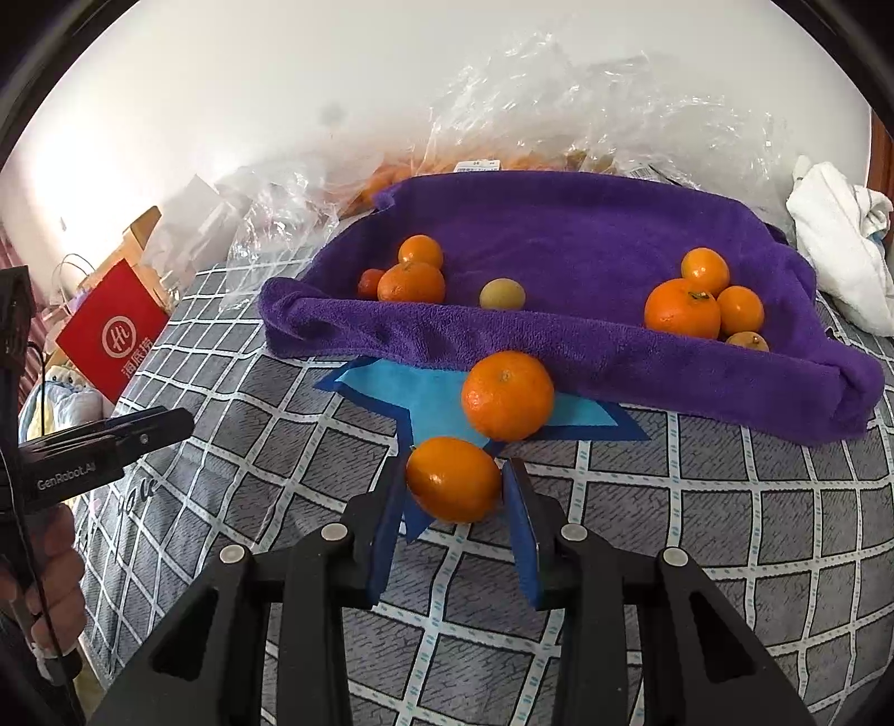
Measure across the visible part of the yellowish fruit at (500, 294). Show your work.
Real span ≈ 2.5 cm
Endpoints: (480, 294), (525, 294)
Span in the image = 525 - 480 = 45 px
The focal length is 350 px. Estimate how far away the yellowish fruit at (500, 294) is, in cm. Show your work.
Distance from the camera = focal length * real span / span in the image = 350 * 2.5 / 45 = 19.4 cm
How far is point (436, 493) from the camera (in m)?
0.10
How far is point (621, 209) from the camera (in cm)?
24.8
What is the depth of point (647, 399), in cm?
14.1
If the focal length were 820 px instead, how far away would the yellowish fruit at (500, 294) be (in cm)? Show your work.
Distance from the camera = focal length * real span / span in the image = 820 * 2.5 / 45 = 45.6 cm
